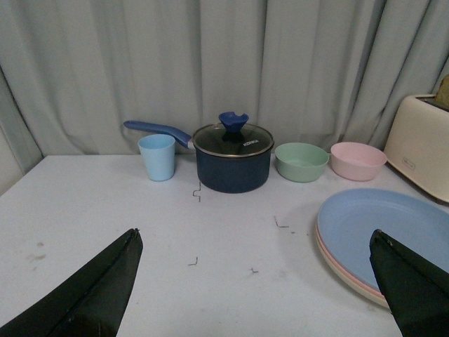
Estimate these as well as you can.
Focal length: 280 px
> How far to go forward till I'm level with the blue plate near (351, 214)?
311 mm
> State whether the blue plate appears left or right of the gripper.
right
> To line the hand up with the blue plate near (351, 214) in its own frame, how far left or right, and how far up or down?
216 mm to the right, 241 mm down
